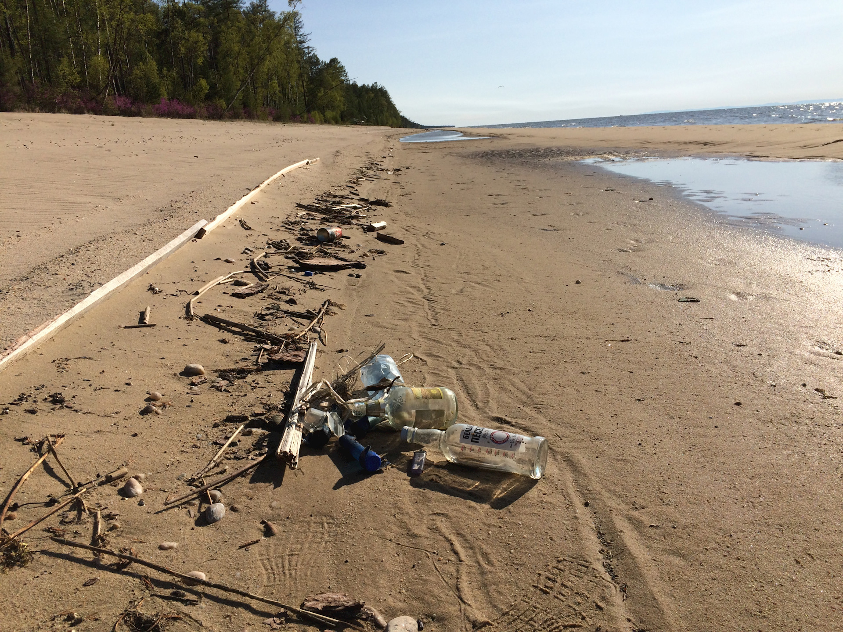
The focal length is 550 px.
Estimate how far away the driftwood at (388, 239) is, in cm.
604.3
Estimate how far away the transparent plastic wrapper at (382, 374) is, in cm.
295.3
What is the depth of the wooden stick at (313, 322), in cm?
367.6
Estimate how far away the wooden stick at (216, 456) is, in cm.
217.2
